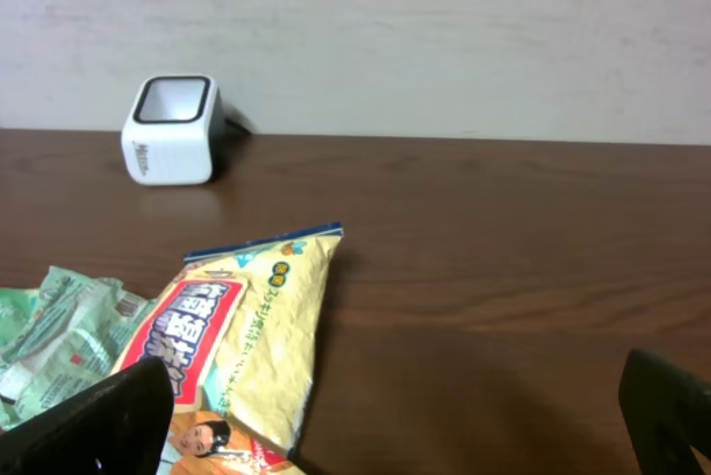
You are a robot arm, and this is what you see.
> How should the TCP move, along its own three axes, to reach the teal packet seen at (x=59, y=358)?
180 millimetres to the left, then 88 millimetres down, then 115 millimetres forward
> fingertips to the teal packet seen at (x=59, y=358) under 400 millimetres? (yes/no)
yes
